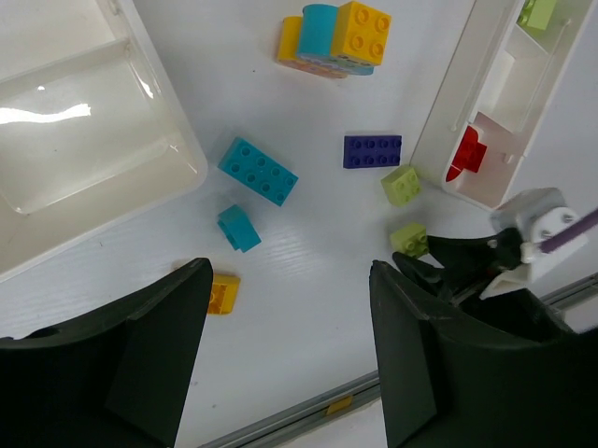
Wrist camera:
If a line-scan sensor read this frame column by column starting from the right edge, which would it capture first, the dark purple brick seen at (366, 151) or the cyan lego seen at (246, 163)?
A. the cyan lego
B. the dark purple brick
B

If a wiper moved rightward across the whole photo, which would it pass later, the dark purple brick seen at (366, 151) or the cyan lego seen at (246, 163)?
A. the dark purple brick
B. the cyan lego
A

